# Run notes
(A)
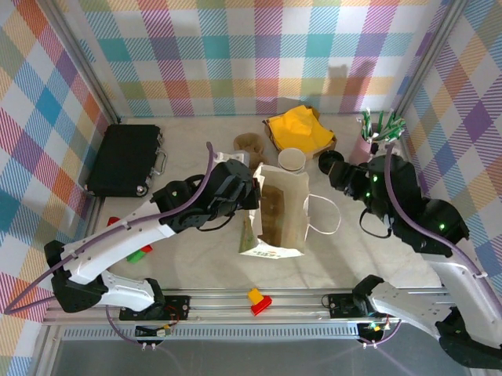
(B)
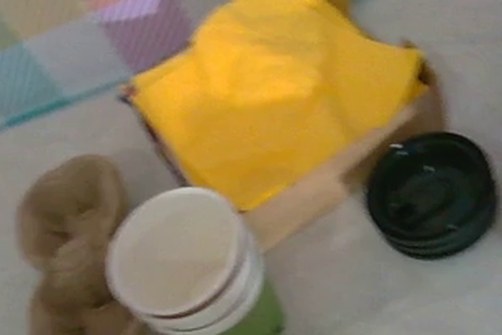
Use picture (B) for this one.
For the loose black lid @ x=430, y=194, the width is 8.6 cm.
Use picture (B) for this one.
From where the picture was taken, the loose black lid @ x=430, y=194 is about 47.2 cm away.
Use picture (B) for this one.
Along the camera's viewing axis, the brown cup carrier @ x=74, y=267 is 54.1 cm out.
